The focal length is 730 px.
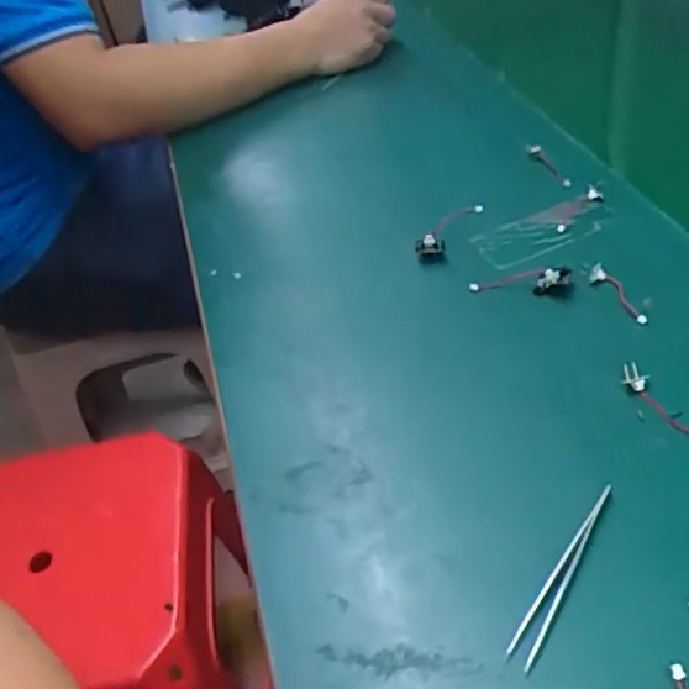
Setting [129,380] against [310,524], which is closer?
[310,524]

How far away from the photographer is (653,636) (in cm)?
31.8

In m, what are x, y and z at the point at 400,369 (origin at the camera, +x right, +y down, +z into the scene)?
(0.037, 0.017, 0.479)

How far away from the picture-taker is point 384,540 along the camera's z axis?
382 mm

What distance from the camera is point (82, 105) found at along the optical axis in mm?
873

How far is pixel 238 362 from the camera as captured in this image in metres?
0.51

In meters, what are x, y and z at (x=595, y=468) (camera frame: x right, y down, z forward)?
(0.130, 0.064, 0.381)

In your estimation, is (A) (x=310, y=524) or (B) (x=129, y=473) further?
(B) (x=129, y=473)

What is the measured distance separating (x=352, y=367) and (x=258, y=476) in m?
0.11

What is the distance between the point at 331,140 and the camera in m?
0.84

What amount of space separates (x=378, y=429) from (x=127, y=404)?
4.649 ft

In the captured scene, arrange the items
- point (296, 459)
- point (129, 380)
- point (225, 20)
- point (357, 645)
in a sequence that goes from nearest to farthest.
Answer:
point (357, 645)
point (296, 459)
point (225, 20)
point (129, 380)

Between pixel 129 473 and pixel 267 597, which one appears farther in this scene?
pixel 129 473

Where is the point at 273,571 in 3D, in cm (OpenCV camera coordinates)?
(-3.7, 11.7, 37.8)

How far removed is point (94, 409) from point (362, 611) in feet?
5.18

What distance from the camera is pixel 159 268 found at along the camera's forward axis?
37.18 inches

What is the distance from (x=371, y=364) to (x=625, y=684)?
24.7 cm

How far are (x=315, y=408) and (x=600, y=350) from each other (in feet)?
0.59

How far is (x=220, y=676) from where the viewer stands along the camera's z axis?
2.566ft

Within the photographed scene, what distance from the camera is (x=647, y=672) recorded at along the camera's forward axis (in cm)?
30.5

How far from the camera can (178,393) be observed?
5.470 feet

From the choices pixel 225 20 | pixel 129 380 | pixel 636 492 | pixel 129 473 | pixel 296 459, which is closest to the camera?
pixel 636 492

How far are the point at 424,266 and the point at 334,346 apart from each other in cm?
9.9
